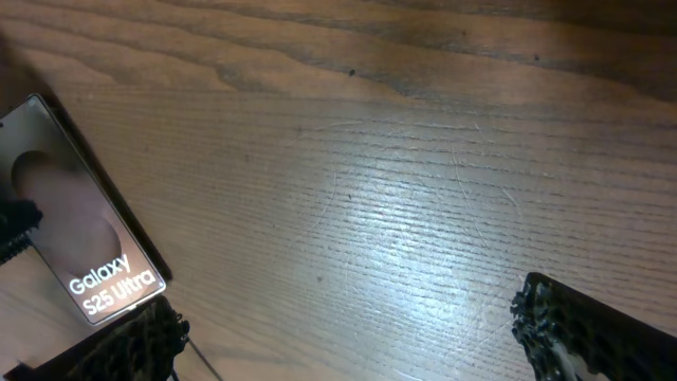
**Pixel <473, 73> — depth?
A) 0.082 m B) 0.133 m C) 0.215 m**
B

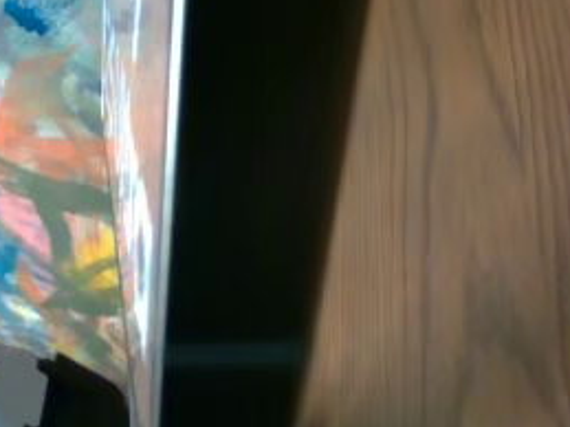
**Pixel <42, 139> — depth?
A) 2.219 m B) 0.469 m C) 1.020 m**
C

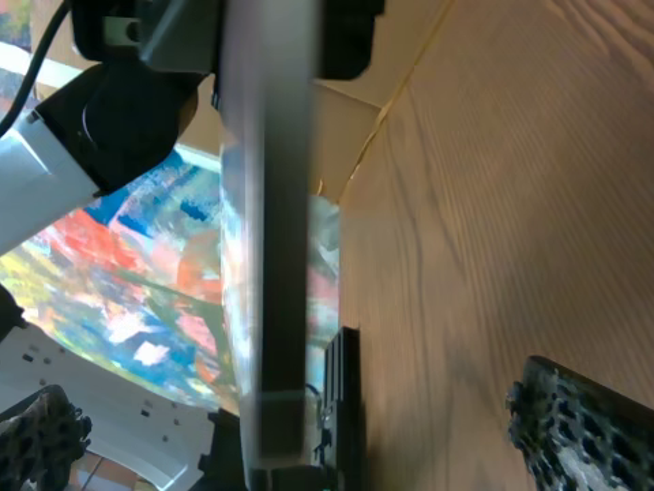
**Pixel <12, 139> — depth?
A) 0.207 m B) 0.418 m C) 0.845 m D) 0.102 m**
A

